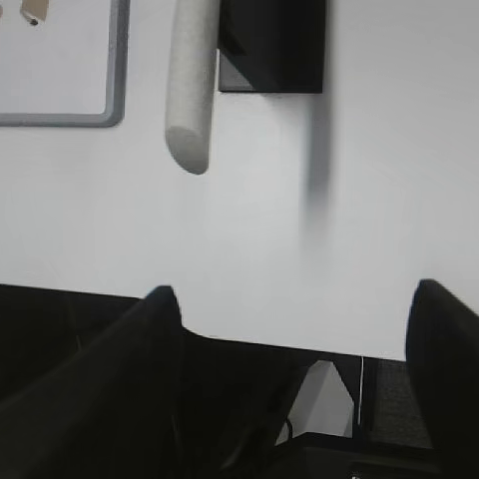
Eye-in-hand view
Prompt: State the up/down offset of the handle seen at (195,34) from the gripper's pointing line in the gripper frame. Use mm.
Response: Up by 58 millimetres

Prompt: In the approach direction, what's the distance between the fingertips and the handle seen at (195,34) (mm)?
Response: 138 millimetres

Prompt: Need to know: does aligning with the handle seen at (195,34) require a leftward move of the jaws?
Response: Yes

